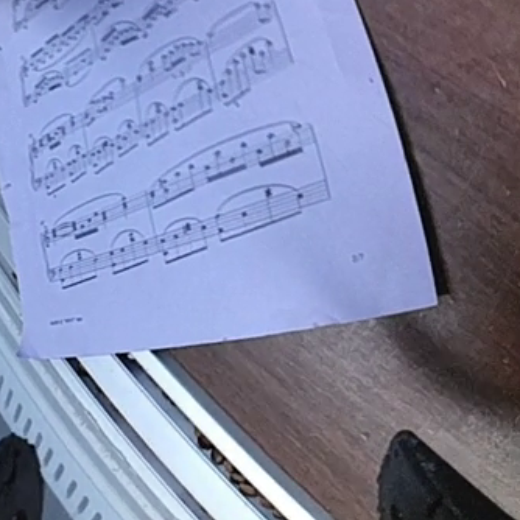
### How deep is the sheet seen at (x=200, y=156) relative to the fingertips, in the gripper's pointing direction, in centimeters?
11.8

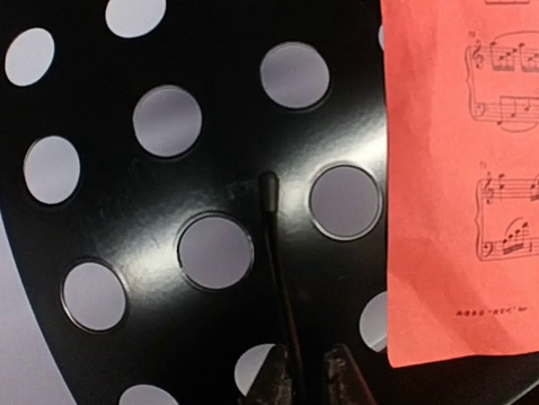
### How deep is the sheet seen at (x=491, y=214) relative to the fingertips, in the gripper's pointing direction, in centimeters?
4.3

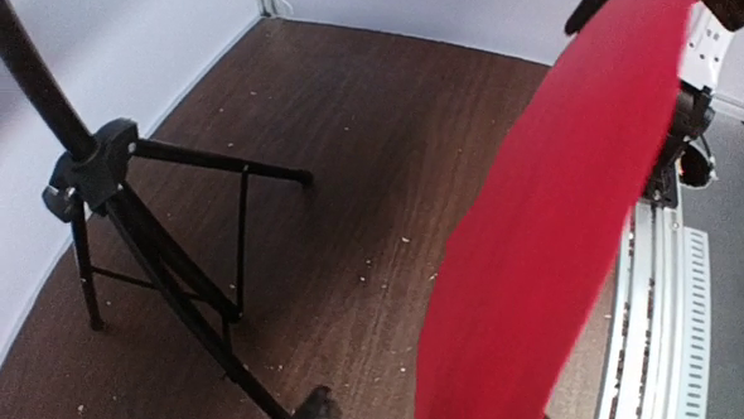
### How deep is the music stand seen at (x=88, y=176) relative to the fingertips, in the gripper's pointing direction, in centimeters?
11.4

